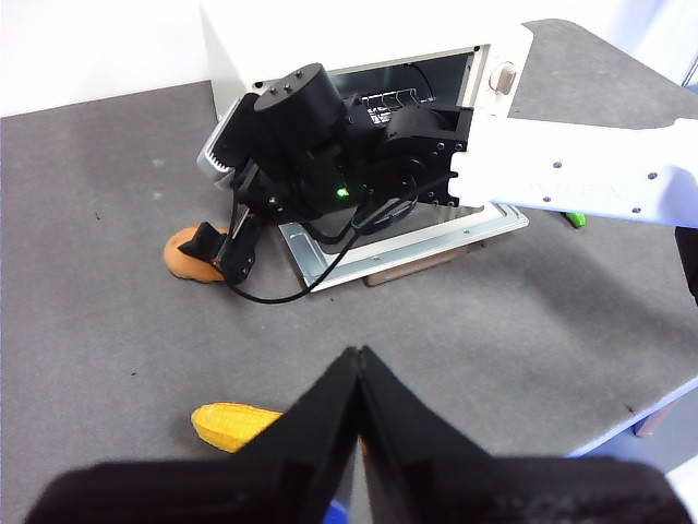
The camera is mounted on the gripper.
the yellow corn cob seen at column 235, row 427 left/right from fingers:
Left by 0.11 metres.
